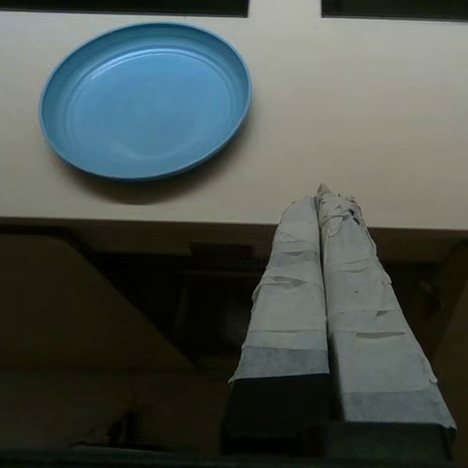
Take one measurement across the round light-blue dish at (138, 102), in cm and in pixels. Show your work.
Real span ≈ 19.9 cm
Endpoints: (40, 102), (250, 102)
Span in pixels = 250 - 40 = 210 px
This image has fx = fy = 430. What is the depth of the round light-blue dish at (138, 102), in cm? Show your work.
Distance from the camera = focal length × real span / span in pixels = 430 × 19.9 / 210 = 40.7 cm
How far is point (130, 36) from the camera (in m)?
0.45
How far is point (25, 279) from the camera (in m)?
0.51
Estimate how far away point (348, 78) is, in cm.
45.3
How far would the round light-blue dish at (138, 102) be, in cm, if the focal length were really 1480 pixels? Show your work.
Distance from the camera = focal length × real span / span in pixels = 1480 × 19.9 / 210 = 140.2 cm
